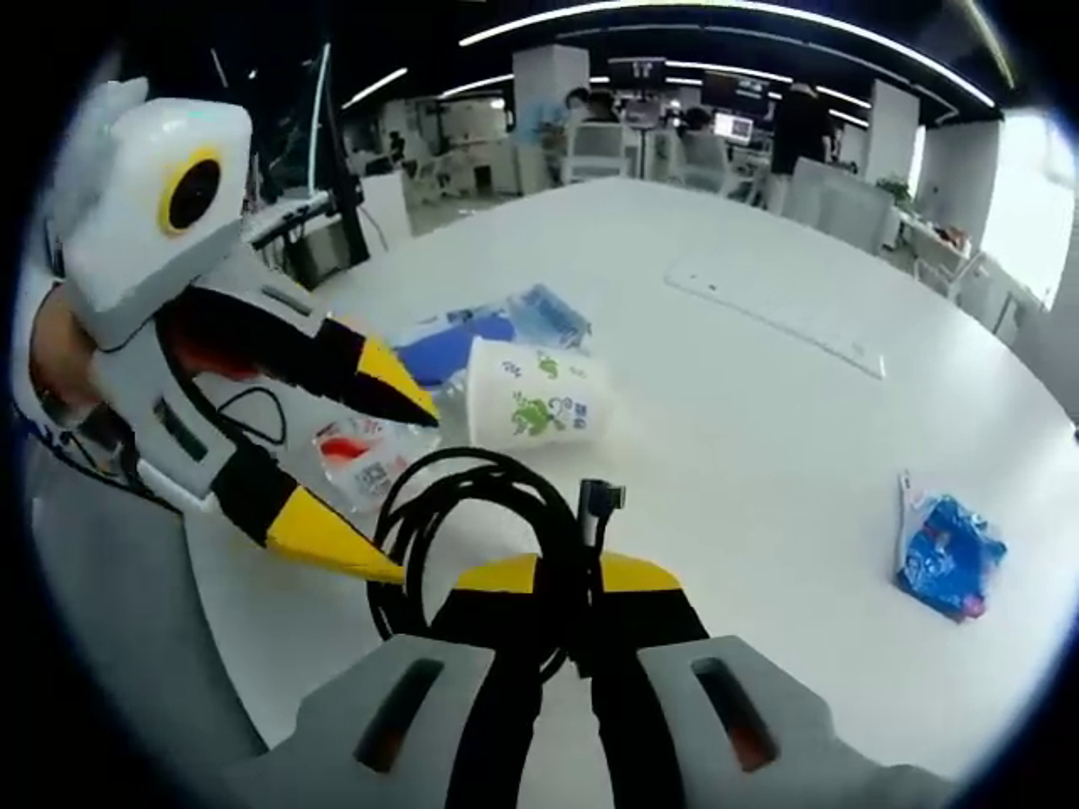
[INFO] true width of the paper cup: 8.1 cm
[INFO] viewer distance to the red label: 17.2 cm
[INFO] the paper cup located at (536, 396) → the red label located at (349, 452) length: 11.2 cm
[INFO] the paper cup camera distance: 19.9 cm
